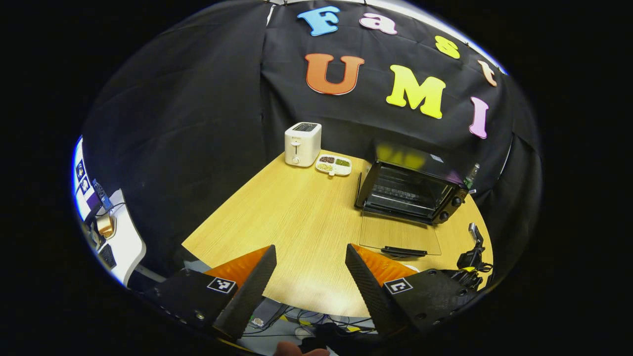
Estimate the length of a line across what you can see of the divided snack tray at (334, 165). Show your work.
Real size ≈ 15.0 cm
Edge pixels: (315, 162), (351, 168)
Size in the image = √((351 − 315)² + (168 − 162)²) = 36 px
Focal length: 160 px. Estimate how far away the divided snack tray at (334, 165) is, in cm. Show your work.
Distance from the camera = focal length × real size / size in the image = 160 × 15.0 / 36 = 66.7 cm
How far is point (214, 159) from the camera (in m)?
0.647
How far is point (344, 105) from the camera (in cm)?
72.0
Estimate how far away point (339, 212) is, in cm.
44.4
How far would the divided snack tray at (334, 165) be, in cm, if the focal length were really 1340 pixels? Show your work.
Distance from the camera = focal length × real size / size in the image = 1340 × 15.0 / 36 = 558.3 cm
